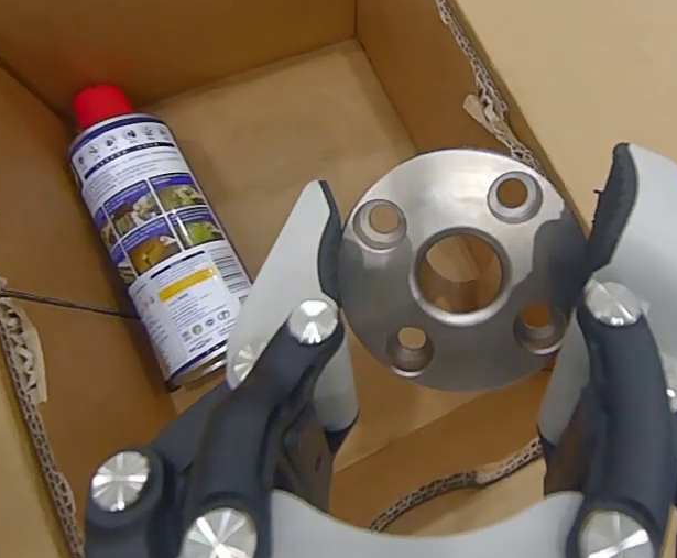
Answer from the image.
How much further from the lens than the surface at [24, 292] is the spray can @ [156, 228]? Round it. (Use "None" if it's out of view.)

Around 7 cm

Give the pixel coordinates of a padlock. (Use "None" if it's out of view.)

None

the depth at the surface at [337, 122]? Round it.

Around 39 cm

